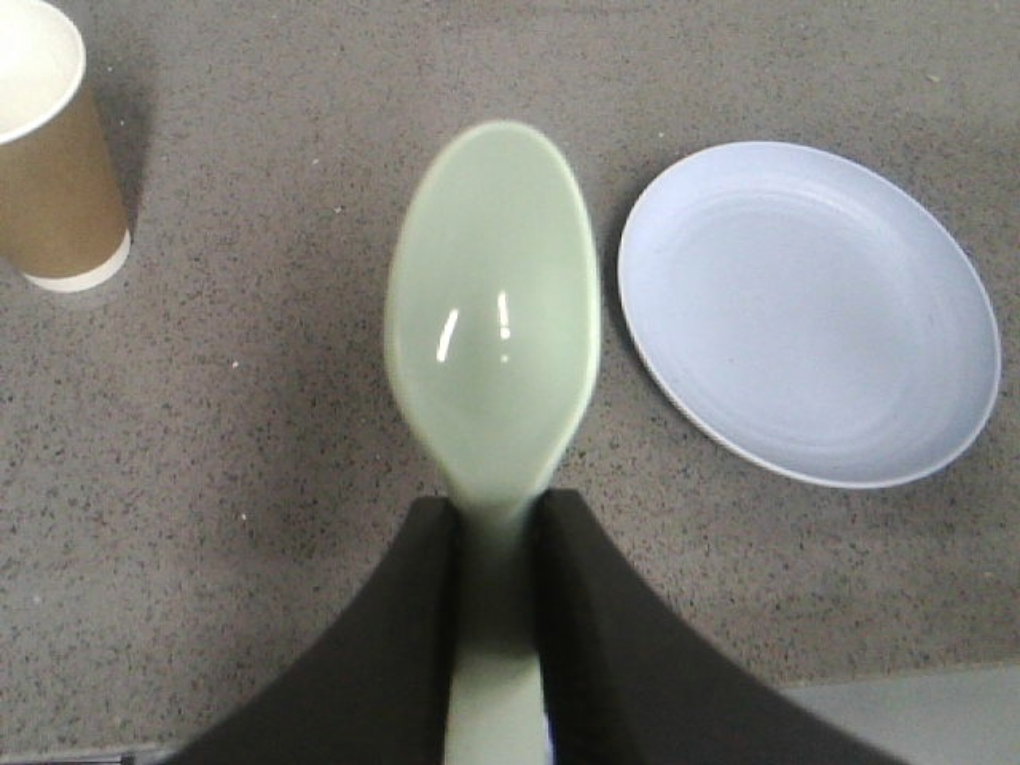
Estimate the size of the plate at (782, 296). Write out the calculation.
Physical size ≈ 22.5 cm
Edges: (637, 200), (981, 429)
Apparent size = sqrt((981 - 637)^2 + (429 - 200)^2) = 413 px
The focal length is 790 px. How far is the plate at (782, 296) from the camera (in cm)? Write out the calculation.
Distance from the camera = focal length * physical size / apparent size = 790 * 22.5 / 413 = 43.0 cm
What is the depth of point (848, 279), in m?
0.476
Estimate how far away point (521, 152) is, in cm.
13.1
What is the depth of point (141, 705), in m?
0.335
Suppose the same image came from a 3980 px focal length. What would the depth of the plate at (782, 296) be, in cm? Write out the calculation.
Distance from the camera = focal length * physical size / apparent size = 3980 * 22.5 / 413 = 216.8 cm
